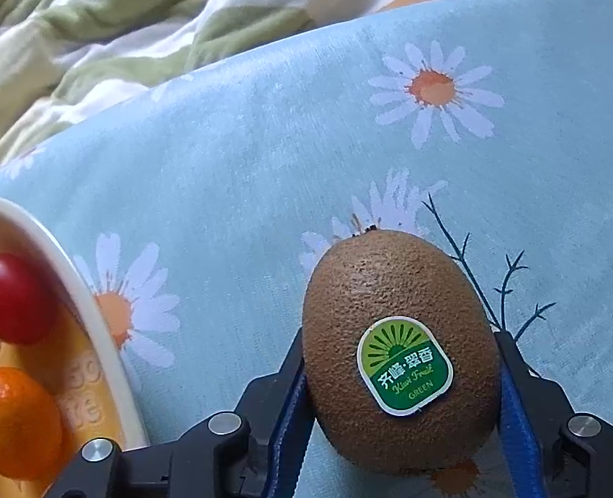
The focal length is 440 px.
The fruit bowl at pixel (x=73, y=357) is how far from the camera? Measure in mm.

139 mm

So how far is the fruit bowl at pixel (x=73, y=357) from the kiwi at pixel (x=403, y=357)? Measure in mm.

116 mm

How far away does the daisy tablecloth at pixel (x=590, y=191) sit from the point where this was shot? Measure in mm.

140 mm

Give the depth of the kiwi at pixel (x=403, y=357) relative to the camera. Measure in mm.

90 mm

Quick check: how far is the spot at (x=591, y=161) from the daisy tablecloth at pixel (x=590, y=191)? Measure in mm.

14 mm

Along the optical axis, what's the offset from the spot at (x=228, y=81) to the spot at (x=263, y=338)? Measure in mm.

-39 mm

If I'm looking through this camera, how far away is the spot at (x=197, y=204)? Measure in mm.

161 mm

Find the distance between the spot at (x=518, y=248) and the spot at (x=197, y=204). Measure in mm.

116 mm

